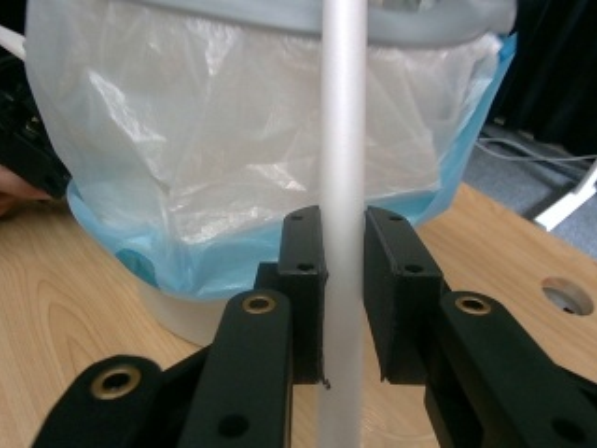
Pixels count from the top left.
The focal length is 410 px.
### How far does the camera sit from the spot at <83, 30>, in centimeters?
It's about 16.1 centimeters away.

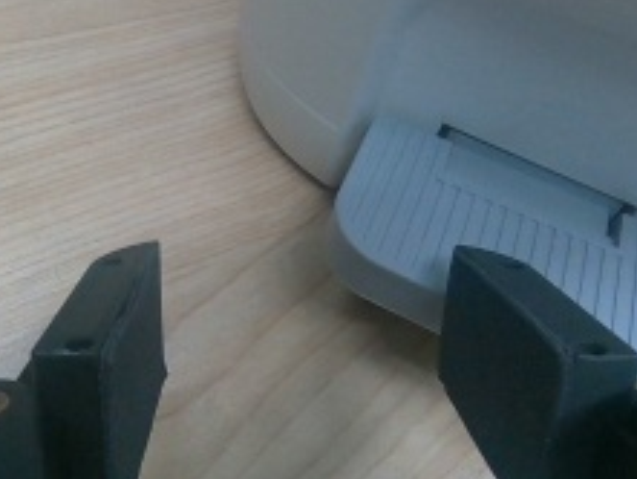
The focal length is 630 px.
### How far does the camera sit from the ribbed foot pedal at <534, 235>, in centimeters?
It's about 12.2 centimeters away.

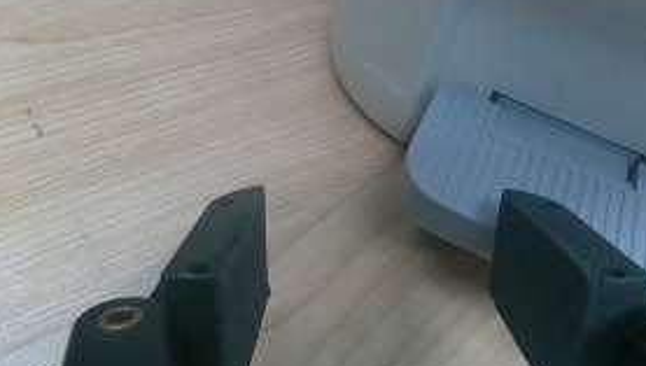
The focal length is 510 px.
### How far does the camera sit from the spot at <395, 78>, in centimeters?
It's about 13.4 centimeters away.

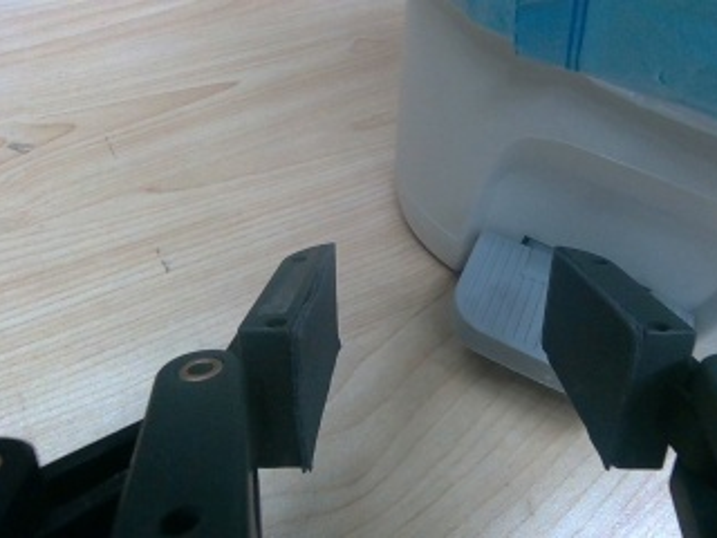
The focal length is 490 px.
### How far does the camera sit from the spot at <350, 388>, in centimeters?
It's about 15.3 centimeters away.

